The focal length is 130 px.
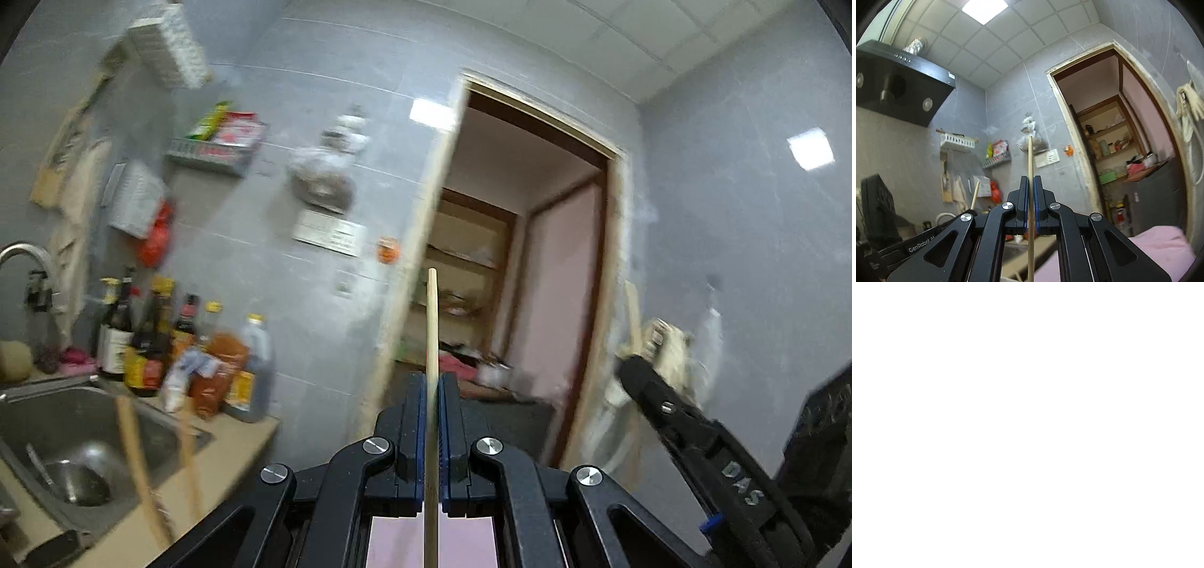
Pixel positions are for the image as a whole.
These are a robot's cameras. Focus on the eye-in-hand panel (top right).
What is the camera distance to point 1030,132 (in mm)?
926

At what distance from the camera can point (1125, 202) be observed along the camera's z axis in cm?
123.9

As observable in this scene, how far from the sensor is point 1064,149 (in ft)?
2.776

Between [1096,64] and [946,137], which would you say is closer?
[946,137]

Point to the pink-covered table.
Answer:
(1160, 249)

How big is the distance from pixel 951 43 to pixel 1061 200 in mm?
1589

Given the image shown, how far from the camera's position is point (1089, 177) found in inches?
28.80

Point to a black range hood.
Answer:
(899, 86)

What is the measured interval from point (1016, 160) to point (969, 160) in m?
0.382

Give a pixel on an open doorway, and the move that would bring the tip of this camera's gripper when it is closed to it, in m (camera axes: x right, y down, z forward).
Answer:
[1117,141], offset (1.381, -0.099, 1.630)

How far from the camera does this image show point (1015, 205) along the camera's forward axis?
0.080 metres

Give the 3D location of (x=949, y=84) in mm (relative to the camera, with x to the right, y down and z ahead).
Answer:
(-383, -294, 518)

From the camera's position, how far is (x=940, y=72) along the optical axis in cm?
50.5

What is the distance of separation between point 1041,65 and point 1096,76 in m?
1.074

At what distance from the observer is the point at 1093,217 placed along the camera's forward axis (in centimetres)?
6.2

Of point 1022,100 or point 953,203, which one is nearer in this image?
point 953,203

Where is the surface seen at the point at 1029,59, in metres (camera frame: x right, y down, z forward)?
(0.004, -0.896, 1.202)

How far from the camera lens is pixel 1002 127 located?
1192mm

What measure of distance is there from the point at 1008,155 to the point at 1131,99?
68.78 inches

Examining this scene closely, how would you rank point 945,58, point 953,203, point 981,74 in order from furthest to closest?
point 981,74
point 945,58
point 953,203
